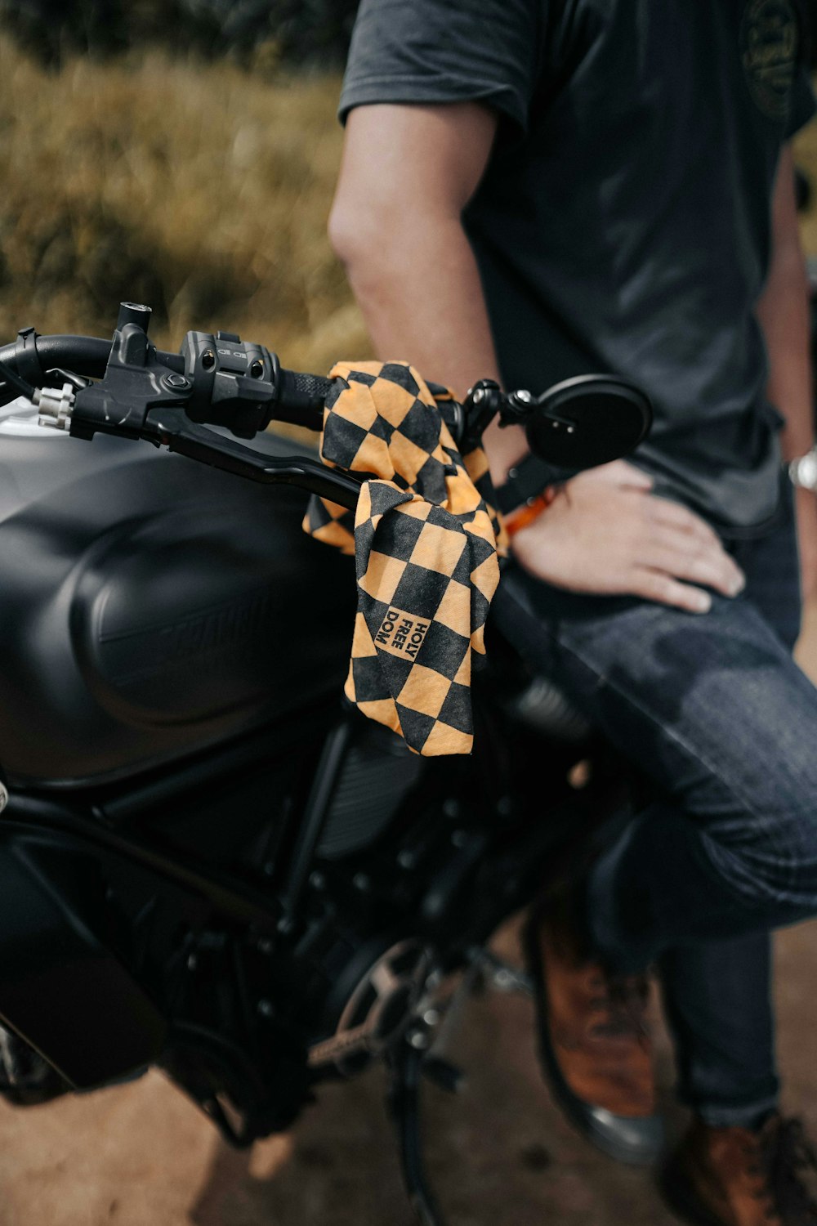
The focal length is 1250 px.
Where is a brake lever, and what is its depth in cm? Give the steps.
Position in the image: (247, 458)
Opposite edges: (146, 423), (357, 494)
Apparent size = sqrt((357 - 146)^2 + (494 - 423)^2) = 223 px
Actual size ≈ 16.2 cm
Distance from the camera = focal length * actual size / apparent size = 1250 * 16.2 / 223 = 90.8 cm
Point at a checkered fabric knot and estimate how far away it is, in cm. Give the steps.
Position in the image: (410, 553)
Opposite edges: (389, 362), (436, 752)
Apparent size = sqrt((436 - 389)^2 + (752 - 362)^2) = 393 px
Actual size ≈ 28.7 cm
Distance from the camera = focal length * actual size / apparent size = 1250 * 28.7 / 393 = 91.3 cm
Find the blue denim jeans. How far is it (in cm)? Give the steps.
Position in the image: (702, 803)
Opposite edges: (677, 612), (736, 1122)
Apparent size = sqrt((736 - 677)^2 + (1122 - 612)^2) = 513 px
Actual size ≈ 50.4 cm
Distance from the camera = focal length * actual size / apparent size = 1250 * 50.4 / 513 = 122.8 cm
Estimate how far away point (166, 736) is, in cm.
107.7
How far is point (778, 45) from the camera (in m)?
1.310
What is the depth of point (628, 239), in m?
1.225
